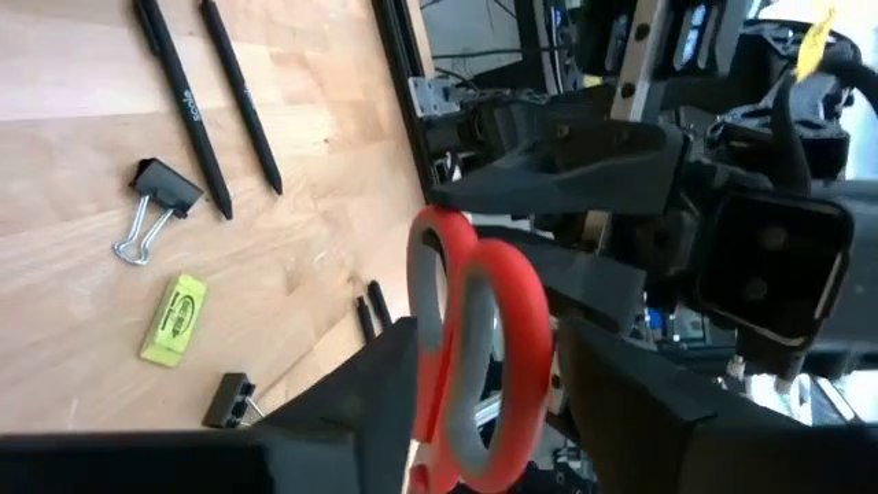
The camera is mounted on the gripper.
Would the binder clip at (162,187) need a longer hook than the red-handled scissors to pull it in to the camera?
Yes.
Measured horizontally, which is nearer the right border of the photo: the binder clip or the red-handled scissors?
The red-handled scissors.
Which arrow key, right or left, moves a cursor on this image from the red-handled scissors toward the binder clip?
Left.
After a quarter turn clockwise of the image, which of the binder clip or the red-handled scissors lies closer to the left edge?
The red-handled scissors.
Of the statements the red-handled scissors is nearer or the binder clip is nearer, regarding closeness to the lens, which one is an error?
The binder clip is nearer.
